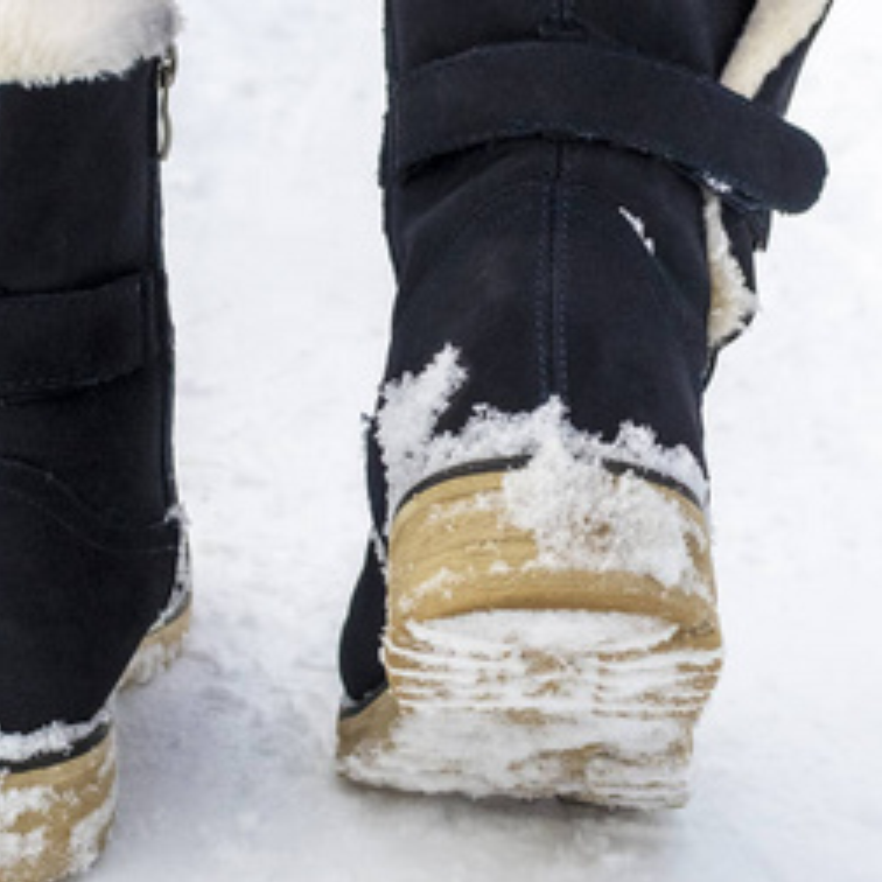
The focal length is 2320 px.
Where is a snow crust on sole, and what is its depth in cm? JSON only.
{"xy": [533, 656], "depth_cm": 59.9}
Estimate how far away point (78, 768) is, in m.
0.674
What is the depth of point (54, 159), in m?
0.655
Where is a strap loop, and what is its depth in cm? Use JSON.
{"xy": [607, 117], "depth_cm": 64.1}
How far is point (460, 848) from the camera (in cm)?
69.7
